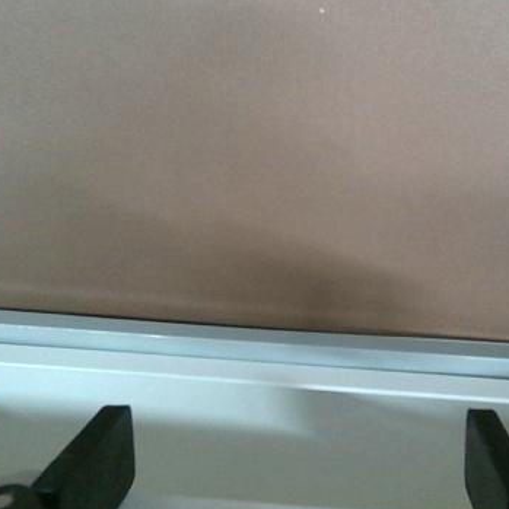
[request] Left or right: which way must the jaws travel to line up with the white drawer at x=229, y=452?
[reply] left
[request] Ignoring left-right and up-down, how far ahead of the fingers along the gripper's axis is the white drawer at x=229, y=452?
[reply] approximately 1.4 inches
